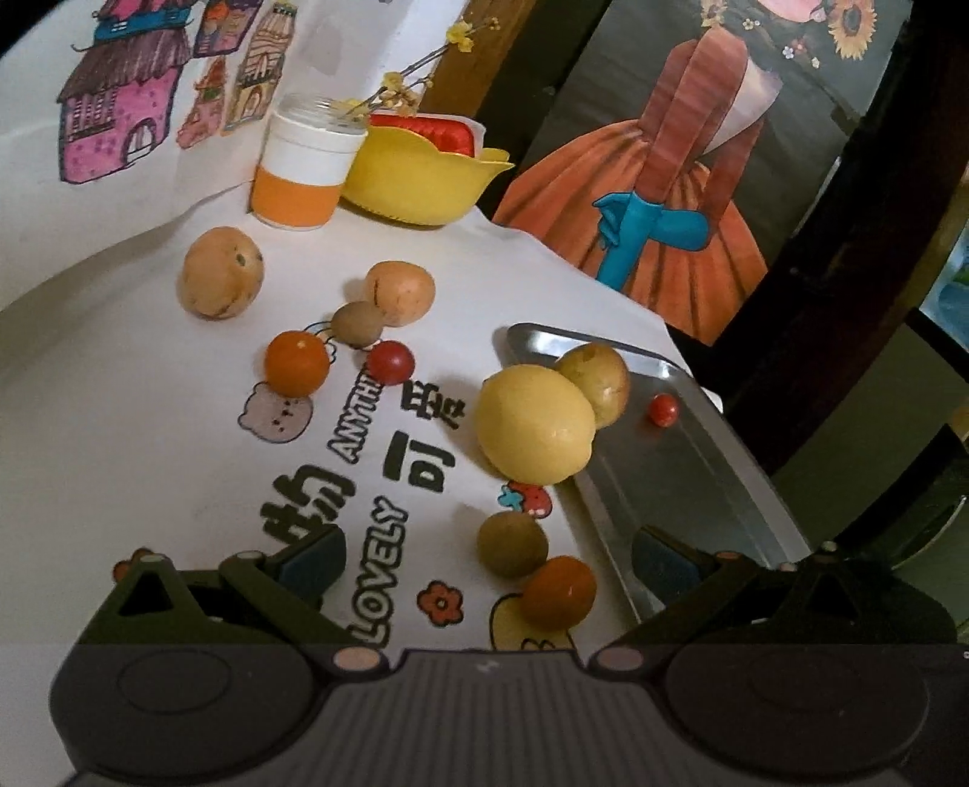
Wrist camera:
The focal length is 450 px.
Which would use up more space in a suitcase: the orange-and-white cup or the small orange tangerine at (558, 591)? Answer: The orange-and-white cup
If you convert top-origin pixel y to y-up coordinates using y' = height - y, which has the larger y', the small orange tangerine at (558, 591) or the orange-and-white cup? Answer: The orange-and-white cup
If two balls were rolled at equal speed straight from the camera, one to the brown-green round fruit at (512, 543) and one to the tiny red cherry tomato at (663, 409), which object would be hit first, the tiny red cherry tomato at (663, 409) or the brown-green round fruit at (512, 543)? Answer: The brown-green round fruit
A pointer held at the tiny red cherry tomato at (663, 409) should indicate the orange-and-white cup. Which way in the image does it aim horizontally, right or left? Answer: Left
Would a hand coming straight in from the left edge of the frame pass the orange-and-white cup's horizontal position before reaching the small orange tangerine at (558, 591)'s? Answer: Yes
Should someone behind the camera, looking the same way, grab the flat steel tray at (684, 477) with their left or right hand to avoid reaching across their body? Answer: Right
